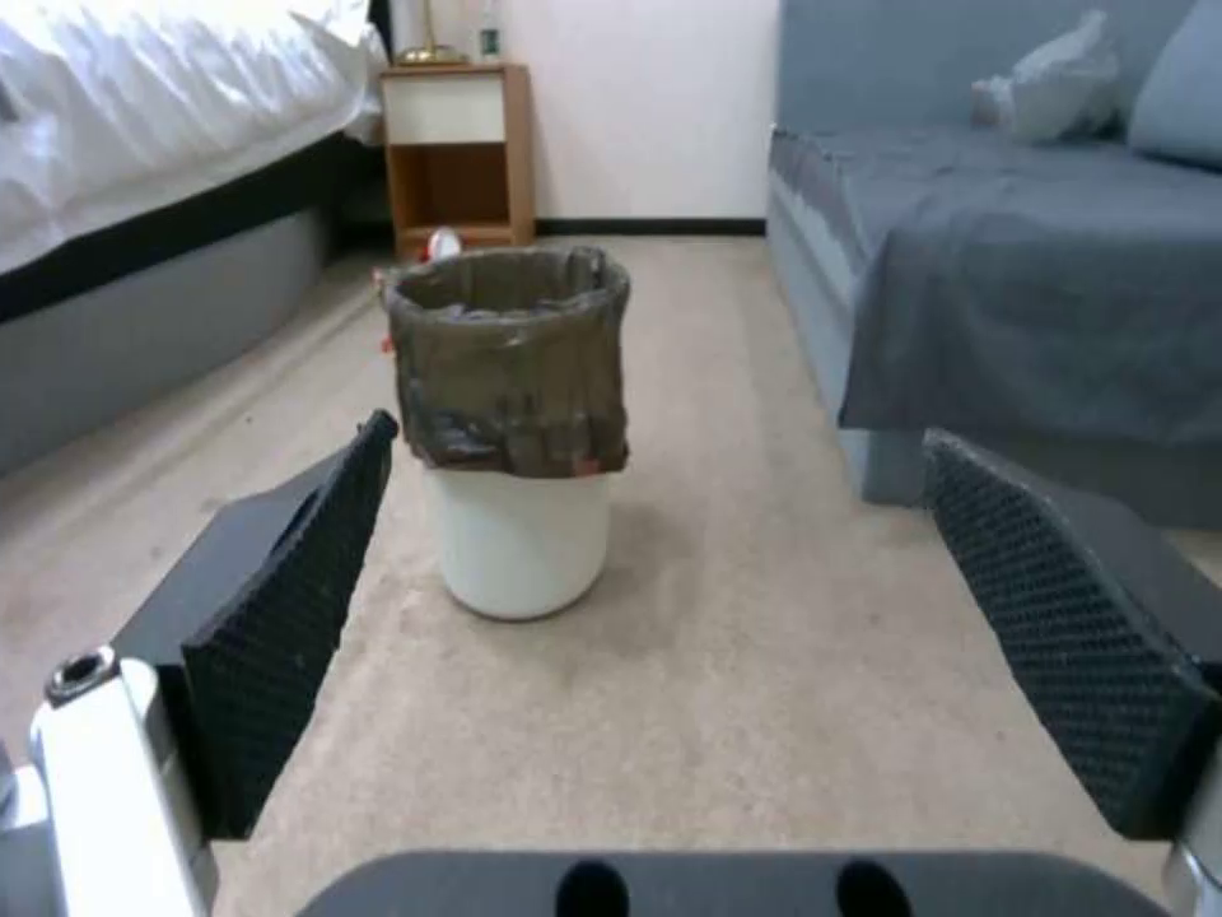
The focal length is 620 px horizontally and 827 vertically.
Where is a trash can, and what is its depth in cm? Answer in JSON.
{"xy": [503, 333], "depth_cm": 54.9}
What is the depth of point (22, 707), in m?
0.556
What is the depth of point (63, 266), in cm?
94.4
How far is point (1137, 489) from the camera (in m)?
0.735
